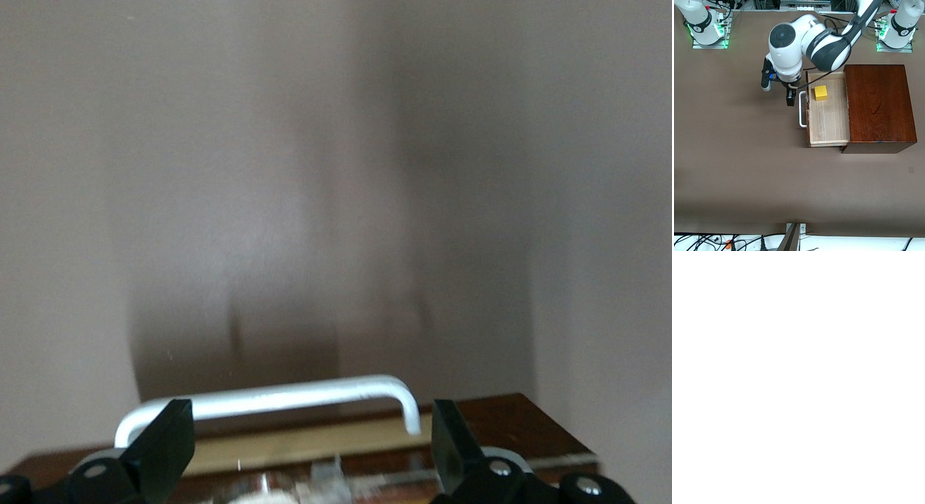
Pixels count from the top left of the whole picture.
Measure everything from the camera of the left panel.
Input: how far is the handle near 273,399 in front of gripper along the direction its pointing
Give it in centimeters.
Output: It's 6.6 centimetres.
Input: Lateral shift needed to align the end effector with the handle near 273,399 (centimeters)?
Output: It comes to 2.8 centimetres to the left.
